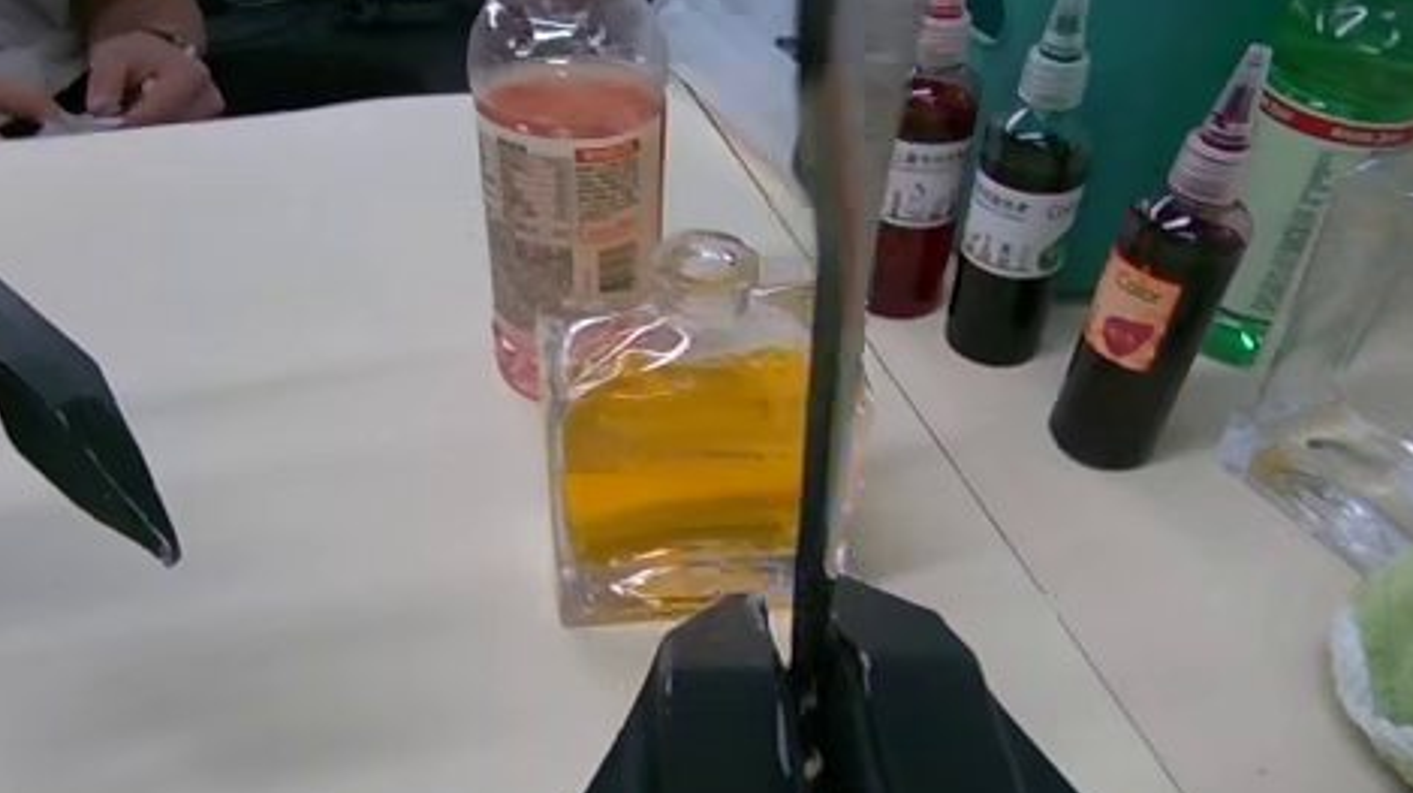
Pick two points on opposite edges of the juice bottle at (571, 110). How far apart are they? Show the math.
Real size ~ 5.9 cm
Endpoints: (477, 110), (664, 110)
Size in the image = 664 - 477 = 187 px
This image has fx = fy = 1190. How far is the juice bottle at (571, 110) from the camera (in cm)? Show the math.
Distance = focal length * real size / size in the image = 1190 * 5.9 / 187 = 37.5 cm
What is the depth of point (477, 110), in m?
0.38
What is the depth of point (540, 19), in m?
0.36
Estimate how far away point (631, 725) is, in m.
0.07
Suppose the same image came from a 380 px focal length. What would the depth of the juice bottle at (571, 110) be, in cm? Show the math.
Distance = focal length * real size / size in the image = 380 * 5.9 / 187 = 12.0 cm
